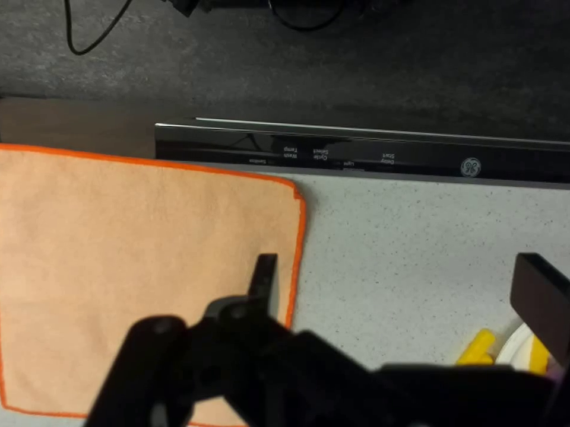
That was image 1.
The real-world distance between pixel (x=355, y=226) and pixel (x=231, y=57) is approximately 37.7 in.
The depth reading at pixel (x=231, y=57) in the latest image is 47.6 in.
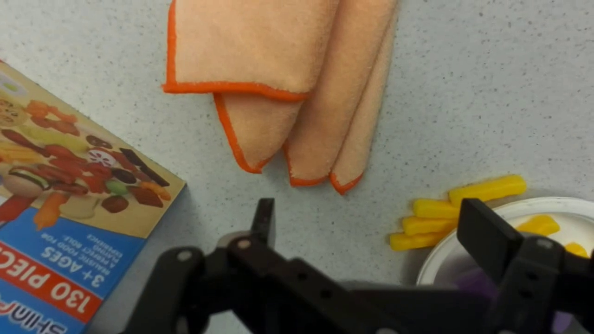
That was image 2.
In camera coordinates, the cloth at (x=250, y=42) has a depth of 7.4 in.
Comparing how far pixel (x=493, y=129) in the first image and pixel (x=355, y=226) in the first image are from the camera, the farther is pixel (x=493, y=129) in the first image.
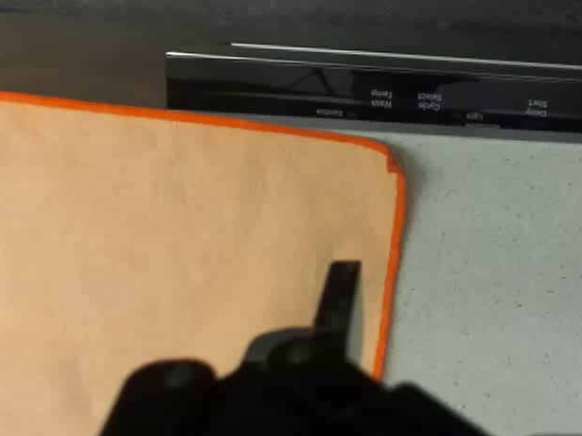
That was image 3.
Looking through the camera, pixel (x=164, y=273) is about 16.3 in away.
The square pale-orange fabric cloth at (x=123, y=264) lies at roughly 16.4 in from the camera.
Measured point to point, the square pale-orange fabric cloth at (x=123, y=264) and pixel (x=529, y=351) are 9.5 in apart.
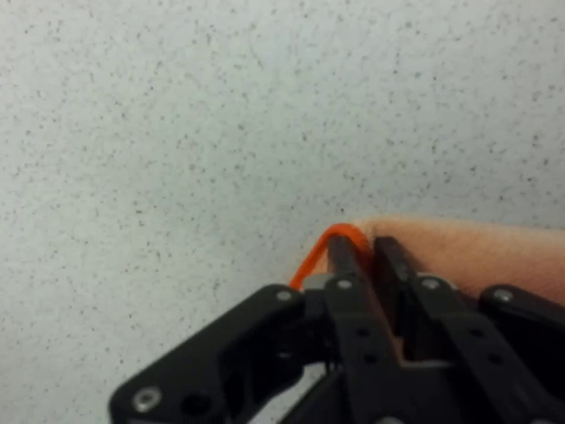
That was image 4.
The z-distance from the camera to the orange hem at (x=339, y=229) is 6.8 in.
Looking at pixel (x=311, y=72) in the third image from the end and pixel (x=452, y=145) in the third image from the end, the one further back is pixel (x=452, y=145) in the third image from the end.
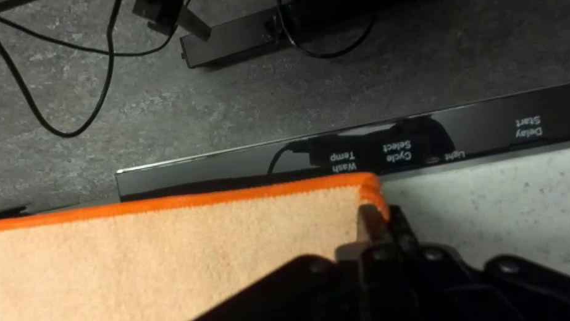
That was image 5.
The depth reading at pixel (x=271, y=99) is 43.5 in.
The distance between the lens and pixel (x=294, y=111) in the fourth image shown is 6.7 in.
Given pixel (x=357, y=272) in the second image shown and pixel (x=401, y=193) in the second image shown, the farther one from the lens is pixel (x=357, y=272) in the second image shown.
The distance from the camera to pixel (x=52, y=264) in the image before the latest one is 8.7 in.
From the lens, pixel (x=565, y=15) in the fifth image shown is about 39.2 in away.
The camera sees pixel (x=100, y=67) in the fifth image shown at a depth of 46.1 in.
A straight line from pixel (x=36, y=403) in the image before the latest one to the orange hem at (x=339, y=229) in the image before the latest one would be 8.5 in long.
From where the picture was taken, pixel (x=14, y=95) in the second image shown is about 9.2 in away.
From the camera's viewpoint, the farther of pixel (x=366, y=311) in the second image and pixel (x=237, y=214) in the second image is pixel (x=237, y=214) in the second image.
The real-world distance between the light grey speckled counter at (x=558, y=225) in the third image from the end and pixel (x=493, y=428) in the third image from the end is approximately 5.5 in.
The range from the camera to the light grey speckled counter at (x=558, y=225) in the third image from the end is 14.6 in.
